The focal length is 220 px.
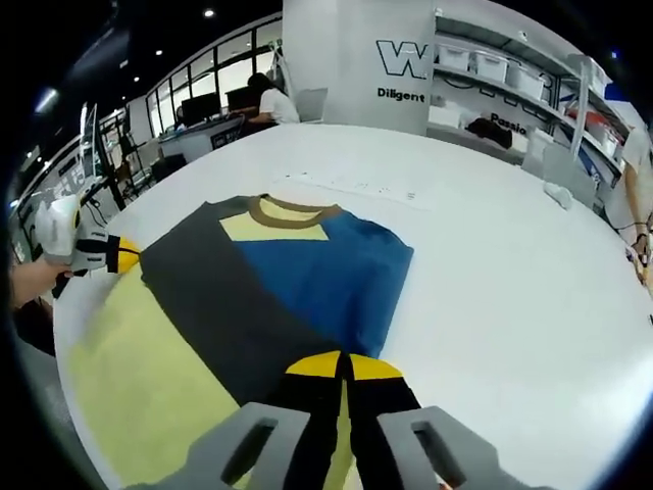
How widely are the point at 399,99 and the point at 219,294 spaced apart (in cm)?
253.5

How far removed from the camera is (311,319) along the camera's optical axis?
0.545 ft

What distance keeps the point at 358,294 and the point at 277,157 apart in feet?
1.47

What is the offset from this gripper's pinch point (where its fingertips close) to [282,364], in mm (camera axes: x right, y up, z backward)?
(-51, -24, -9)

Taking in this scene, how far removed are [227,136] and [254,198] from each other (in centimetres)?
201.9

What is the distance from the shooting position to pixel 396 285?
183 millimetres

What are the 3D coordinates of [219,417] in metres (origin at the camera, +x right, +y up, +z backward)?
(-0.084, -0.118, -0.104)

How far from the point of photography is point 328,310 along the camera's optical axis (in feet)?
0.56

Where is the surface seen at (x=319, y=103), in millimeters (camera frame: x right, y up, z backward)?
(-160, 1416, -1662)

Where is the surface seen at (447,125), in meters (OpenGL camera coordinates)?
(0.929, 1.085, -1.397)

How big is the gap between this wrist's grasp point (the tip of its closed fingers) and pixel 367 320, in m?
0.03

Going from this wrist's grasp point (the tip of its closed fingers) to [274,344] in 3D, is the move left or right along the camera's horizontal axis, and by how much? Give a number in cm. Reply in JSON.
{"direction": "left", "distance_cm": 5.8}

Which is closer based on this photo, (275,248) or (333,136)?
(275,248)

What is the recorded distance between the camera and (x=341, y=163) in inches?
17.02

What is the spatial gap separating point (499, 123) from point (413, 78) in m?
1.07

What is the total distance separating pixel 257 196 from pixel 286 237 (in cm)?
12.3

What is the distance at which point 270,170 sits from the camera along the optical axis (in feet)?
1.38

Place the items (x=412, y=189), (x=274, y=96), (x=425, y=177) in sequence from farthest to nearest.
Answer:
(x=274, y=96)
(x=425, y=177)
(x=412, y=189)

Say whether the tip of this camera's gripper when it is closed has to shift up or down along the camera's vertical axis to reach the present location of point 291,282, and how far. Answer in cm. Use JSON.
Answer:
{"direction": "up", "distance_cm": 2.9}

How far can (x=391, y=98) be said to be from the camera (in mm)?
1868

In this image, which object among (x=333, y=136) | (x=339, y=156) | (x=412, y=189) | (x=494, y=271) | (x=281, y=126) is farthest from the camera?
(x=281, y=126)

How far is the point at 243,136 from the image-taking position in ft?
5.83

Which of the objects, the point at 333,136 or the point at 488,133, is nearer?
the point at 333,136

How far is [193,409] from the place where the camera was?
0.10 m

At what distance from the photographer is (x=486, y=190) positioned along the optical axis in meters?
0.37

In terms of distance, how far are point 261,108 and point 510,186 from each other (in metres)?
1.95

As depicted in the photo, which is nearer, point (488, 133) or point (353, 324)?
point (353, 324)
